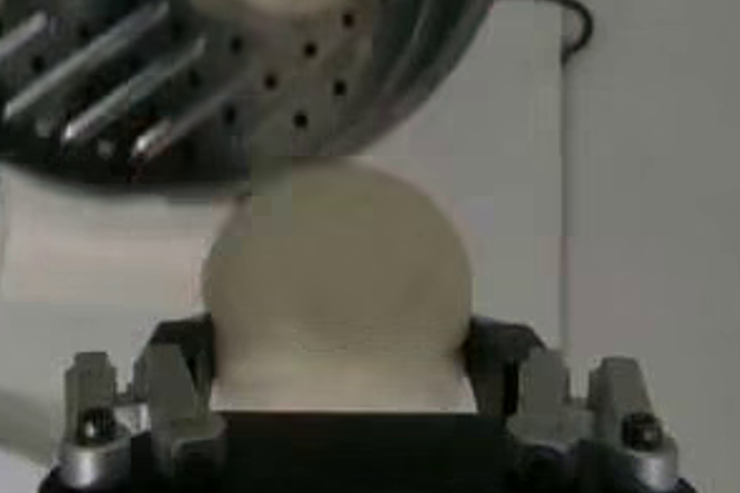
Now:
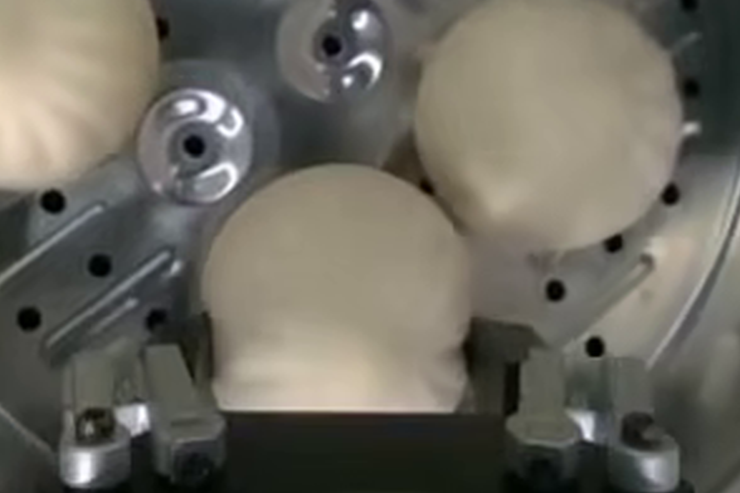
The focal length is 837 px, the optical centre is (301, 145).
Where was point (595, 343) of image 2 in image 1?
[340, 86]
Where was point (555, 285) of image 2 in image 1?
[310, 46]
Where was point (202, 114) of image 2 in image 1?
out of view
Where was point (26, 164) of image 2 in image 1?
out of view
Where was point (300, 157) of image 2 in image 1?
out of view
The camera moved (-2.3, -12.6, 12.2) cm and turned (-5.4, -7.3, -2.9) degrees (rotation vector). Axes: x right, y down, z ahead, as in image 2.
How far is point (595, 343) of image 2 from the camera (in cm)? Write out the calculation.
In image 1: (340, 86)
Lens distortion: small
With the camera's turn undone = (340, 86) rotated by (5.4, 7.3, 2.9) degrees = (454, 9)
Parallax in y = 9 − 343 = -334 px
Pixels from centre = 9 − 145 = -136 px
Depth = (focal length × move down − pixels from centre × move ahead) ÷ parallax = (837 × (-12.6) − (-136) × 12.2) ÷ (-334) = (-10546.2 − (-1659.2)) ÷ (-334) = -8887 ÷ (-334) = 26.6 cm
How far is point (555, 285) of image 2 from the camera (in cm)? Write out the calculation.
In image 1: (310, 46)
Lens distortion: small
With the camera's turn undone = (310, 46) rotated by (5.4, 7.3, 2.9) degrees = (426, -33)
Parallax in y = -33 − 285 = -318 px
Pixels from centre = -33 − 145 = -178 px
Depth = (focal length × move down − pixels from centre × move ahead) ÷ parallax = (837 × (-12.6) − (-178) × 12.2) ÷ (-318) = (-10546.2 − (-2171.6)) ÷ (-318) = -8374.6 ÷ (-318) = 26.3 cm
